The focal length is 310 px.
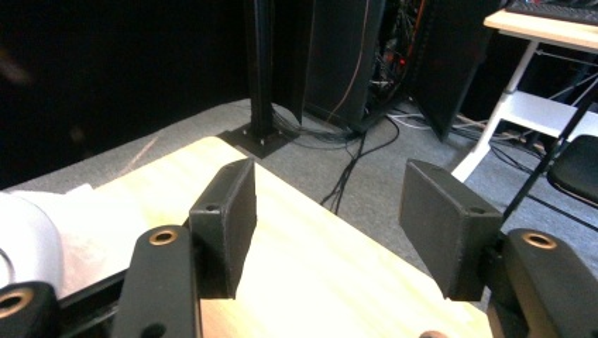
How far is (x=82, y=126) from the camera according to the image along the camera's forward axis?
3.847 feet

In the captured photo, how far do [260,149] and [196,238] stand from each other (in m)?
1.564

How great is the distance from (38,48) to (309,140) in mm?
1182

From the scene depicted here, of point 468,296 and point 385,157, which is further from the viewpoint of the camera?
point 385,157

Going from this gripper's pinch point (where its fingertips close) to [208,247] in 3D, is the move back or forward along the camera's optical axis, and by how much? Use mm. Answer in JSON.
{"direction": "back", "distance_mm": 39}

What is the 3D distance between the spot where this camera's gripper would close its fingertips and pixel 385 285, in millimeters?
354

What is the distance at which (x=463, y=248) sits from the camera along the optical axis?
0.072 meters

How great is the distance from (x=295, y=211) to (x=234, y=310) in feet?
0.597

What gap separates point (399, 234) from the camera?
1.231m

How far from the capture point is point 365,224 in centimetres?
127.1

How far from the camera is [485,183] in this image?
147.4 cm

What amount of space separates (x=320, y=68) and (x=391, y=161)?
600mm

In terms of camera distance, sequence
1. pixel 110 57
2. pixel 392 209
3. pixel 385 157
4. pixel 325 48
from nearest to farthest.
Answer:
pixel 110 57 < pixel 392 209 < pixel 325 48 < pixel 385 157

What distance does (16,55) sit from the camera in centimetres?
93.5

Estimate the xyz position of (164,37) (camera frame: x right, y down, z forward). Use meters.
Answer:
(-0.534, -0.532, 1.219)

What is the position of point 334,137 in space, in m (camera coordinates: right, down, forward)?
(0.208, -0.182, 1.712)

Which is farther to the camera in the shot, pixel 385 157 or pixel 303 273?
pixel 385 157

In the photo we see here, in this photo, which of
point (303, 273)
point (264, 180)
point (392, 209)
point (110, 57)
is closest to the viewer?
point (303, 273)

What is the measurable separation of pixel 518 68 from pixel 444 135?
1.397 feet

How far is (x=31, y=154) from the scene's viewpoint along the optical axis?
3.604ft

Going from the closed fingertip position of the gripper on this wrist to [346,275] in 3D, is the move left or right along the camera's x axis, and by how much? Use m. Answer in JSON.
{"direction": "right", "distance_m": 0.058}

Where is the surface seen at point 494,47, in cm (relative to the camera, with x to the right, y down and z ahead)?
(102.6, -64.1, 158.4)

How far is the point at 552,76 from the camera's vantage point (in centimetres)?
142.4

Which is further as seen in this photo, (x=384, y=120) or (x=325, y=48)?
(x=384, y=120)

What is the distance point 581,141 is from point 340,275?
109.3 centimetres

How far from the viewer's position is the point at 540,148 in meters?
1.672

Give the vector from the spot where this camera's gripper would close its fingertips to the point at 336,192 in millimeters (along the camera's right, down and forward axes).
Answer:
(169, 95, 1296)
